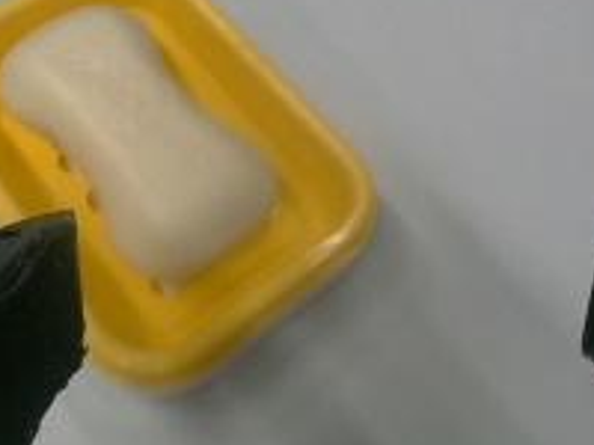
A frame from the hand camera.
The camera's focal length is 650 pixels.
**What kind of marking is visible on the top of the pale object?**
Faint embossed lettering

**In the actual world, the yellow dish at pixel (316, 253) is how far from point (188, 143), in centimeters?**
4.6 cm

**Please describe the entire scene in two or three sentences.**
A cream-coloured bar of soap with a narrowed middle lies in a yellow dish with rounded corners, placed toward the upper left on a plain light grey surface. Dark parts, likely belonging to a gripper, intrude at the left and right edges. The image is somewhat blurry, and the remainder of the surface is empty.

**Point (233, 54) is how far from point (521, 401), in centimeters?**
14.0 cm

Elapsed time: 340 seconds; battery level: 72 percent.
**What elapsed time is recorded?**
The recorded elapsed time is 340 seconds.

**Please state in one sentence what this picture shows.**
The picture shows a pale bar of soap resting in a yellow dish on a light grey surface.

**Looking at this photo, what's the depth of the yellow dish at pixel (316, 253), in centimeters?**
17.5 cm

